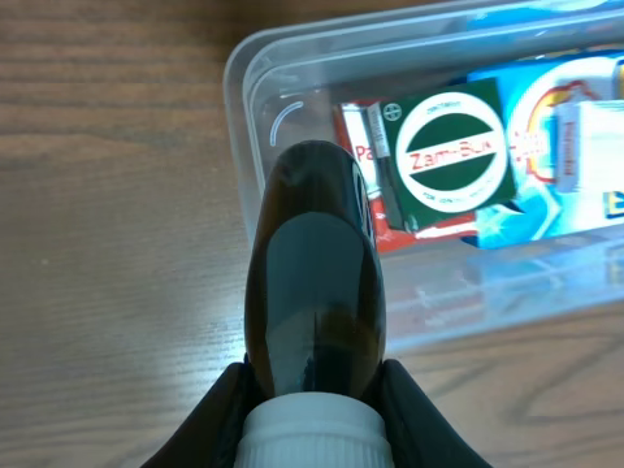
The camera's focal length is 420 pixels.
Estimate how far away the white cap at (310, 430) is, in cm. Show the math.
Actual size ≈ 2.5 cm
Edge pixels: (243, 430), (384, 430)
Size in pixels = 384 - 243 = 141 px
Depth = focal length * actual size / size in pixels = 420 * 2.5 / 141 = 7.4 cm
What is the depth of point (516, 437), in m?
0.314
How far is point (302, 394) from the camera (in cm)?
7.4
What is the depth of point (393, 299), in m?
0.282
